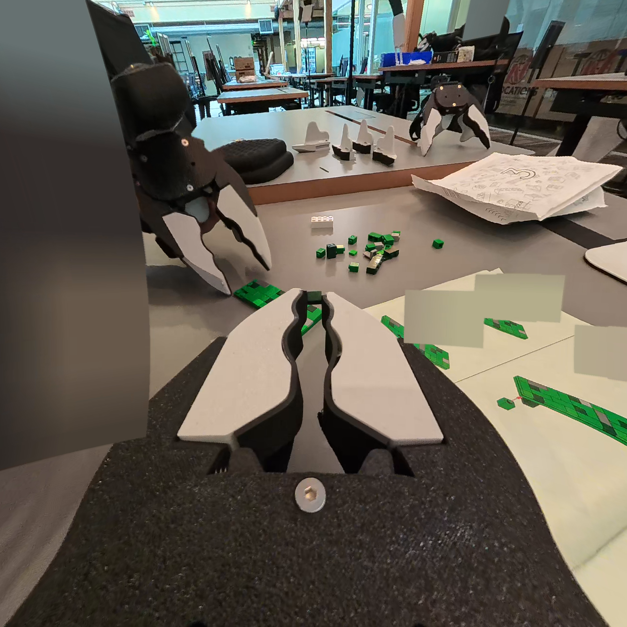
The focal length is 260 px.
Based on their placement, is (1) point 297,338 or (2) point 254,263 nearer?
(1) point 297,338

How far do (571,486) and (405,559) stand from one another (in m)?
0.15

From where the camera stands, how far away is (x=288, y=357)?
0.09m

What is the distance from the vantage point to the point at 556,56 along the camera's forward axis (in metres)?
3.37

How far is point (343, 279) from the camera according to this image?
11.46 inches

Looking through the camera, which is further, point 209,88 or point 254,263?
point 209,88

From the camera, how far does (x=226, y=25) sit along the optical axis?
15.549 feet

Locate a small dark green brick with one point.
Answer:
[314,296]

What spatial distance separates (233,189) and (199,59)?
18.171ft

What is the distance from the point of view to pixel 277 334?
9.5 cm

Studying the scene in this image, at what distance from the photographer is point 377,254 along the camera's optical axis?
31.0 centimetres

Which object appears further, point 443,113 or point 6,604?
point 443,113

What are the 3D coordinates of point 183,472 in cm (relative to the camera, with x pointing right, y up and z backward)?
(-2.8, -3.4, -5.6)

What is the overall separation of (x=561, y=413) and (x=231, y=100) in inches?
112.35

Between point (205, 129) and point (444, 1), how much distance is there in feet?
20.70

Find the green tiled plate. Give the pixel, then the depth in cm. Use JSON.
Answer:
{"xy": [259, 292], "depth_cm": 27.3}

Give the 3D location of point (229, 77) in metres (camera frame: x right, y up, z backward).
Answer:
(-1.268, 3.543, -3.951)

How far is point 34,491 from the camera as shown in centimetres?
15.3

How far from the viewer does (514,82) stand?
3.91m
